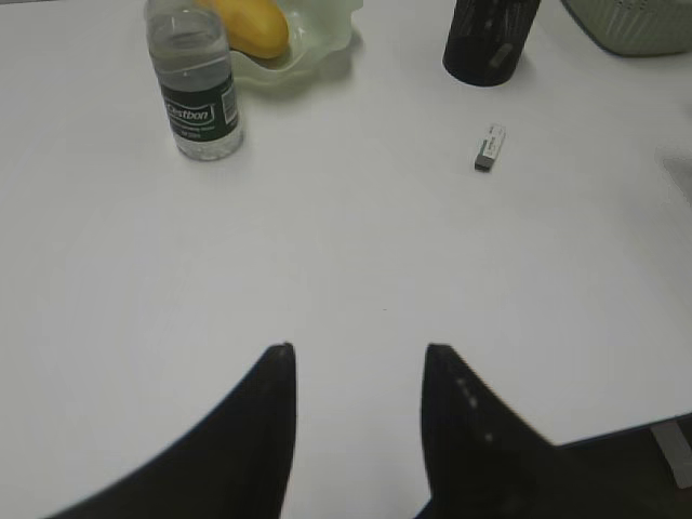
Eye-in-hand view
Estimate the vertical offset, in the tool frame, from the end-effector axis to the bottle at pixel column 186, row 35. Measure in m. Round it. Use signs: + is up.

0.08

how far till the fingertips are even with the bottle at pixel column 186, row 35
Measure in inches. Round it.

12

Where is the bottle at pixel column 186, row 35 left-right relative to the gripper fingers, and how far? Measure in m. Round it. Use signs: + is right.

-0.12

